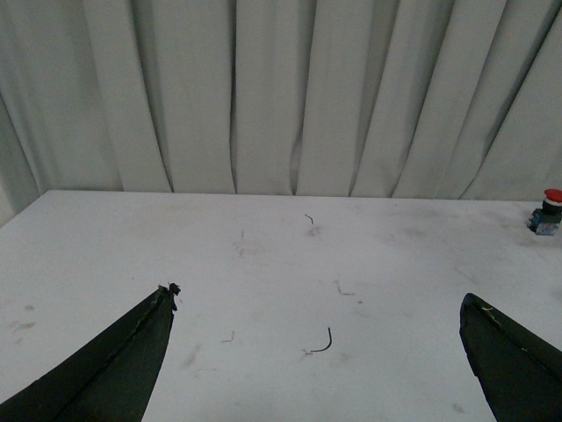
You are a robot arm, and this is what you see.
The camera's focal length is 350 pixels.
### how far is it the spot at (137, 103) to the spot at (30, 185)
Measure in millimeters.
I'd say 276 millimeters.

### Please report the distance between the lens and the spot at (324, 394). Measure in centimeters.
Somewhere near 34.6 centimeters.

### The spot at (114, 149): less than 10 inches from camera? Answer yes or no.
No

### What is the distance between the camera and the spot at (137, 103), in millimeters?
Roughly 562 millimeters.

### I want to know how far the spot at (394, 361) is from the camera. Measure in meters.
I'd estimate 0.381 meters.

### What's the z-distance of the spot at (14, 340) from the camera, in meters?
0.385 meters, roughly.

